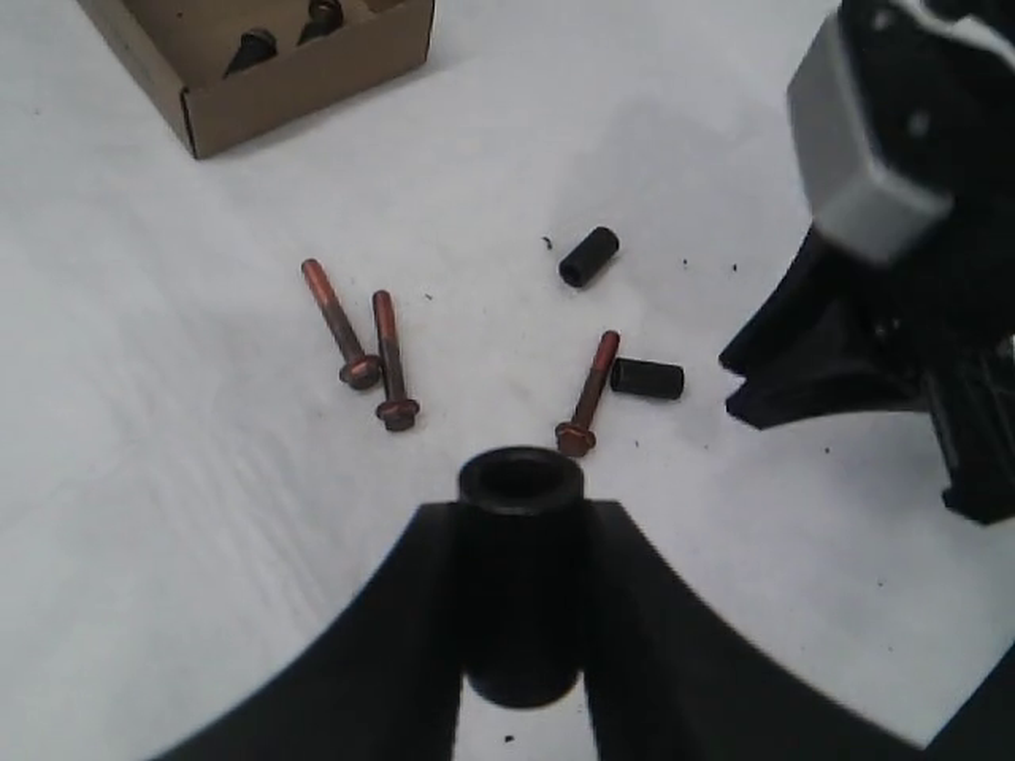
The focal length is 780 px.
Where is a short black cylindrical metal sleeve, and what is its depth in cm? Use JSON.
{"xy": [520, 634], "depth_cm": 10.8}
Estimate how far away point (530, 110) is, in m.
0.47
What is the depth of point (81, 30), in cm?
42.3
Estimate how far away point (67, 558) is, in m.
0.31
